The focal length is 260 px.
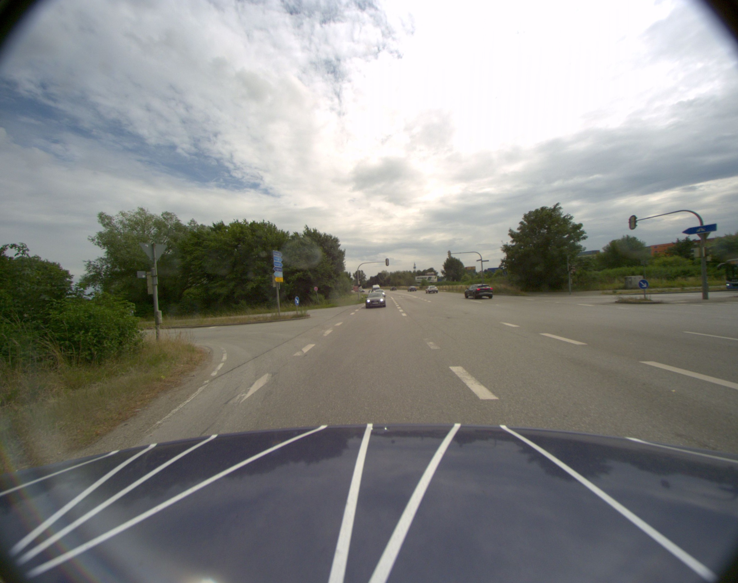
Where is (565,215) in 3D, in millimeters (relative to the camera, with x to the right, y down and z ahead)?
(22863, -9207, 30469)

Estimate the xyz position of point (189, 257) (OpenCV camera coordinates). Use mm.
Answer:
(-20056, -4136, 28756)

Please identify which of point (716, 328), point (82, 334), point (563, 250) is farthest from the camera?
point (563, 250)

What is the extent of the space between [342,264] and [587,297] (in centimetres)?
2861

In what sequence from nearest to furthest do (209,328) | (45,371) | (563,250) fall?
1. (45,371)
2. (209,328)
3. (563,250)

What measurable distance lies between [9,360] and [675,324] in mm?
17700

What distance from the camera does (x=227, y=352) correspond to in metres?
8.82

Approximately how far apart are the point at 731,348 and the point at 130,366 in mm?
13933

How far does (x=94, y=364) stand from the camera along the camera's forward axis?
18.2ft

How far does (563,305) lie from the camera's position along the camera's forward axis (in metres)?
15.9

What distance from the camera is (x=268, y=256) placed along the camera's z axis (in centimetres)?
2955

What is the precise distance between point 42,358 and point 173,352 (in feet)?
7.37

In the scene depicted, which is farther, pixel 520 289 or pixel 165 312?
pixel 165 312

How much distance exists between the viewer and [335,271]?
38355 millimetres

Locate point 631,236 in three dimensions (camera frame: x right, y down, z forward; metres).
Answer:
(62.19, -13.69, 61.67)

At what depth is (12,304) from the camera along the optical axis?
6.76m

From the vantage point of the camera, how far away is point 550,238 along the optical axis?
102ft

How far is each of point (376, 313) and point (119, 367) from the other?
13.0 metres

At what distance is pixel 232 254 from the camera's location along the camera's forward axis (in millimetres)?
33972

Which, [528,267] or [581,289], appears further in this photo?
[528,267]

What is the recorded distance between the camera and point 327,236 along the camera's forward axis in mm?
36375

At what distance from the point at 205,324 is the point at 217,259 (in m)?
15.0

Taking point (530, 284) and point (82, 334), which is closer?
point (82, 334)
